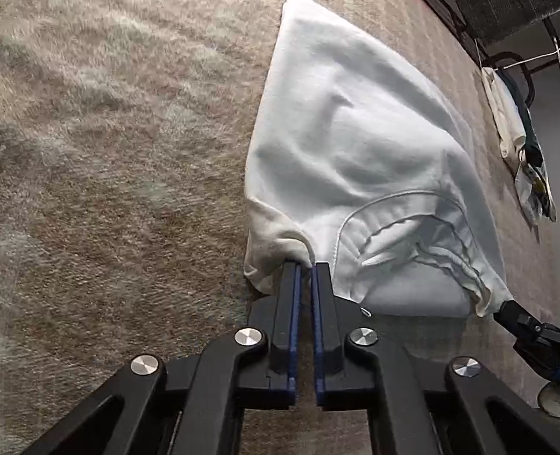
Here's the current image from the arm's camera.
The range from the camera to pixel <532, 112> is 114.3 centimeters.
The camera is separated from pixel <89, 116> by 11.7 centimeters.
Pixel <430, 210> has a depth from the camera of 18.6 centimeters.
